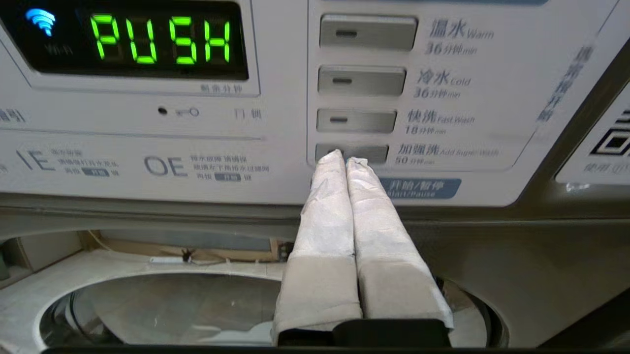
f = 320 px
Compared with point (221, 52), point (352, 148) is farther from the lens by 0.03 m.
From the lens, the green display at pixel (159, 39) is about 0.10 m away.
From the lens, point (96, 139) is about 0.13 m away.
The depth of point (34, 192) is 0.15 m.
